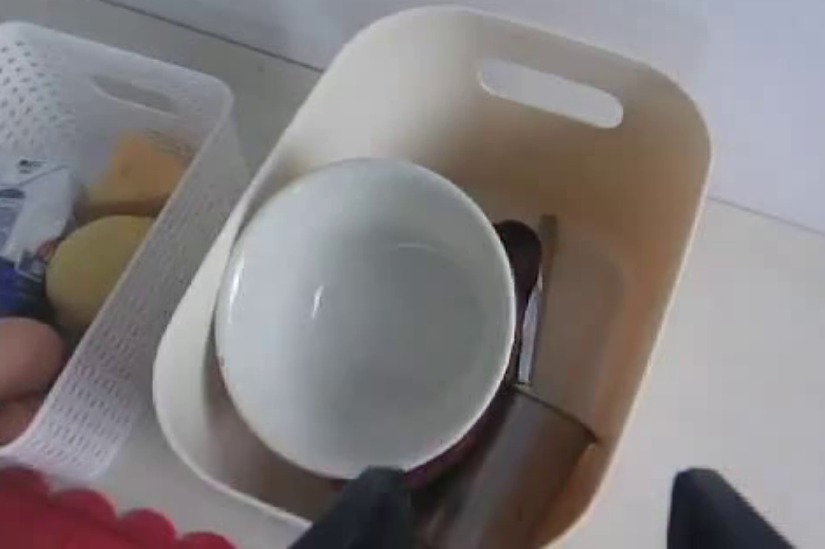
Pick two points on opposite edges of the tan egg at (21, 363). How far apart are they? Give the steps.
Real span ≈ 3.8 cm
Edge pixels: (21, 318), (21, 397)
Span in pixels = 397 − 318 = 79 px
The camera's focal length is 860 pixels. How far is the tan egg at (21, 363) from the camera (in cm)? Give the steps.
Distance = focal length × real span / span in pixels = 860 × 3.8 / 79 = 41.4 cm
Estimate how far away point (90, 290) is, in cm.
44.8
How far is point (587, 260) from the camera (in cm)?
51.3
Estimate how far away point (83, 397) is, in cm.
40.9
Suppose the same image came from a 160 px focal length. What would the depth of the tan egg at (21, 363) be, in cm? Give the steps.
Distance = focal length × real span / span in pixels = 160 × 3.8 / 79 = 7.7 cm
